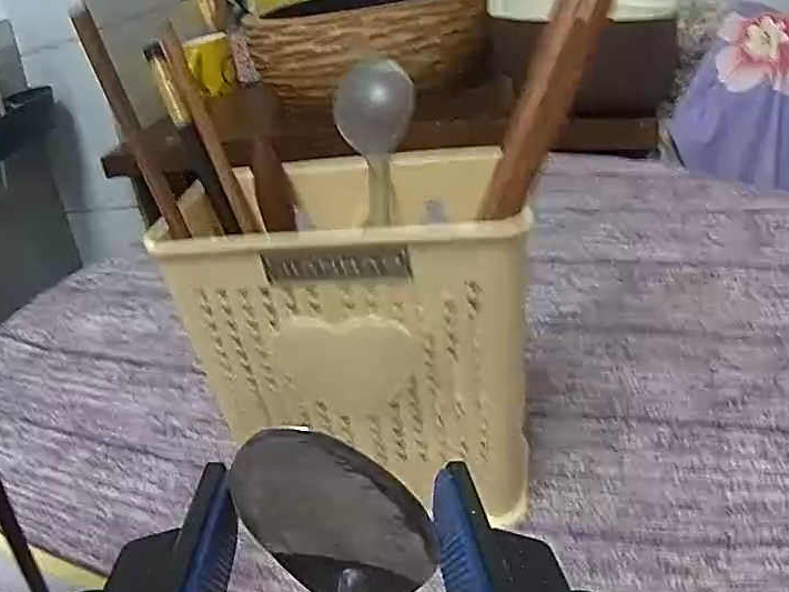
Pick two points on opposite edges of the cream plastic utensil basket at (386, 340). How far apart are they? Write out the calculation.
Actual size ≈ 13.4 cm
Opposite edges: (186, 330), (525, 336)
Size in pixels = √((525 − 186)² + (336 − 330)²) = 339 px
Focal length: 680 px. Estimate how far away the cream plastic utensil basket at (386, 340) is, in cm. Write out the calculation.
Distance from the camera = focal length × actual size / size in pixels = 680 × 13.4 / 339 = 26.9 cm
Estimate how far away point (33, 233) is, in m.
1.10
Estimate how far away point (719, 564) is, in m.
0.25
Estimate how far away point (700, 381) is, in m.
0.35
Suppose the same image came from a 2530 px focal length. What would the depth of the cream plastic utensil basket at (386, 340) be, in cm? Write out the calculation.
Distance from the camera = focal length × actual size / size in pixels = 2530 × 13.4 / 339 = 100.0 cm
